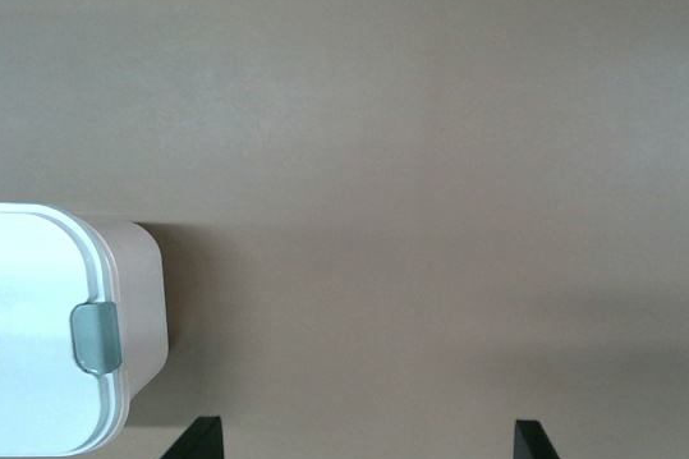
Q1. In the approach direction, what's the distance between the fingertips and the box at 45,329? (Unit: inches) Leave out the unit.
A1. 10.4

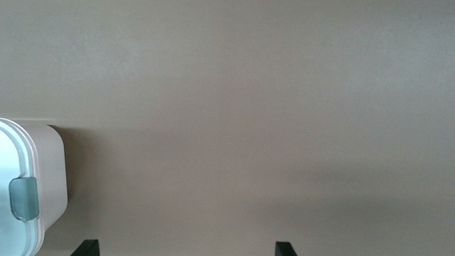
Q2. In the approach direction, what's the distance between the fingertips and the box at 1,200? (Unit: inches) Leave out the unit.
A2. 10.4

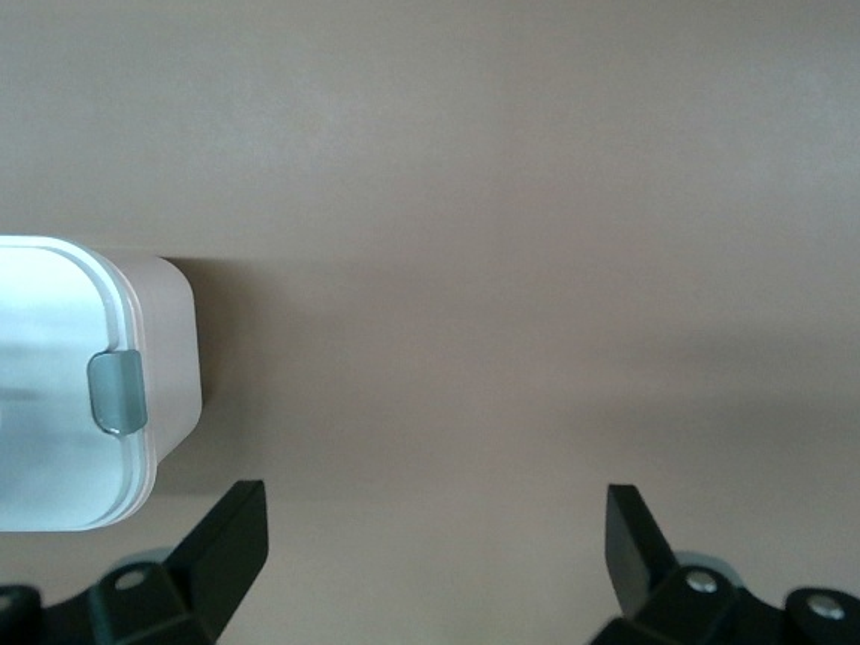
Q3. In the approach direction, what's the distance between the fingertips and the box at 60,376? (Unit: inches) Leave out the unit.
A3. 10.4

